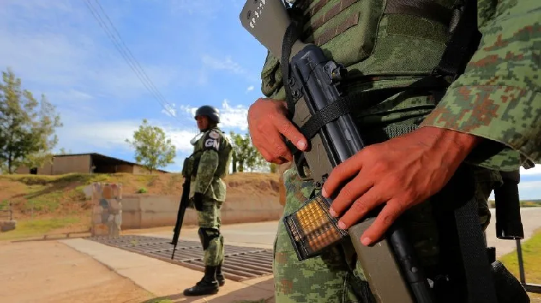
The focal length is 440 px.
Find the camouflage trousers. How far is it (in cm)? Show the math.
Location: (215, 225)
Opposite edges: (208, 198), (215, 265)
Span in pixels = √((215 − 208)² + (265 − 198)²) = 67 px
True span ≈ 64.5 cm
Distance from the camera = focal length × true span ÷ span in pixels = 440 × 64.5 ÷ 67 = 423.6 cm
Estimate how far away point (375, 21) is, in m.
1.740
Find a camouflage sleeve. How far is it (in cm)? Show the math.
Location: (208, 161)
Opposite edges: (201, 192), (214, 130)
Span in pixels = √((214 − 201)² + (192 − 130)²) = 63 px
True span ≈ 61.6 cm
Distance from the camera = focal length × true span ÷ span in pixels = 440 × 61.6 ÷ 63 = 430.2 cm
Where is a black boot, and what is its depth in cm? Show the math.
Location: (205, 283)
Opposite edges: (185, 295), (217, 268)
Span in pixels = √((217 − 185)² + (295 − 268)²) = 42 px
True span ≈ 37.1 cm
Distance from the camera = focal length × true span ÷ span in pixels = 440 × 37.1 ÷ 42 = 388.7 cm
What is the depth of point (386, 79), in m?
1.718
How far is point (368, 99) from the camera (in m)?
1.667
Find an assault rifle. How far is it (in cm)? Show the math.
Location: (181, 212)
Opposite edges: (172, 259), (187, 158)
Span in pixels = √((187 − 172)² + (259 − 158)²) = 102 px
True span ≈ 103.9 cm
Distance from the camera = focal length × true span ÷ span in pixels = 440 × 103.9 ÷ 102 = 448.2 cm
